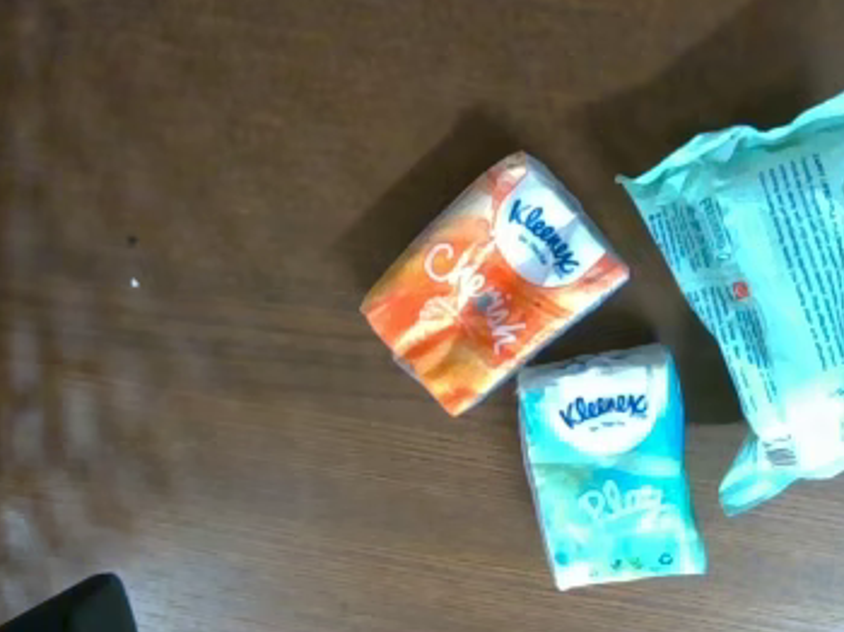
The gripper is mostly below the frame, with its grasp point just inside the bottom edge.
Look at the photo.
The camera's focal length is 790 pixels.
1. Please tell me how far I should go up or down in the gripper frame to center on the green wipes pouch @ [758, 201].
up: 0.009 meters
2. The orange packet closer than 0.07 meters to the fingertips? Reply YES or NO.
NO
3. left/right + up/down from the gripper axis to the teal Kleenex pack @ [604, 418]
right: 0.025 meters, then down: 0.062 meters
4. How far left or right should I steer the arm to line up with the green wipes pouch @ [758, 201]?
right: 0.065 meters
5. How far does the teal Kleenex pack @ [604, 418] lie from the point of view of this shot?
0.251 meters
